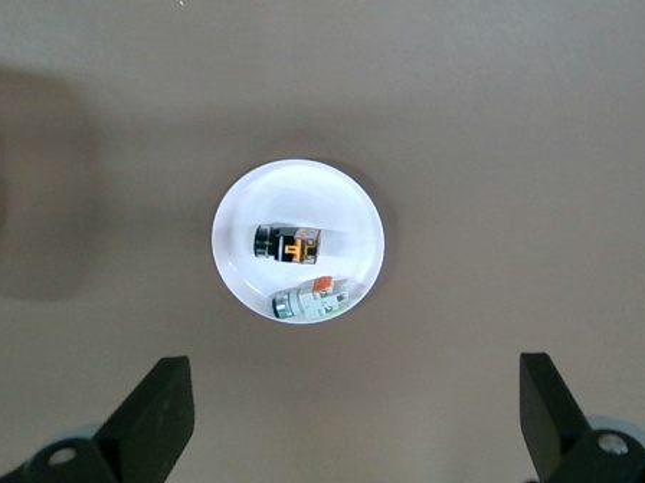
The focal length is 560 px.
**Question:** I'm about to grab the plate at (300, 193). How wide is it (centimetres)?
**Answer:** I'd say 18.4 centimeters.

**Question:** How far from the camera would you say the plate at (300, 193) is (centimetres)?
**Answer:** About 59.8 centimeters from the camera.

